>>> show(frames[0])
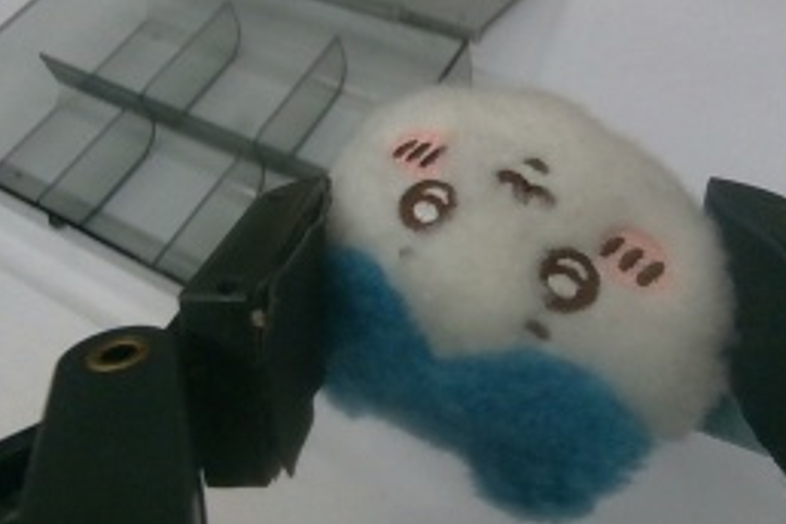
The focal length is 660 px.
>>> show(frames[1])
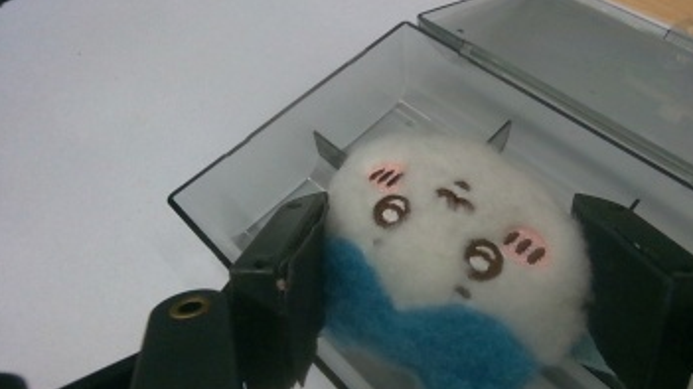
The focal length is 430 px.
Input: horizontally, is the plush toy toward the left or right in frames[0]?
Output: Right
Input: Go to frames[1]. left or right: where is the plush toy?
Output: Right
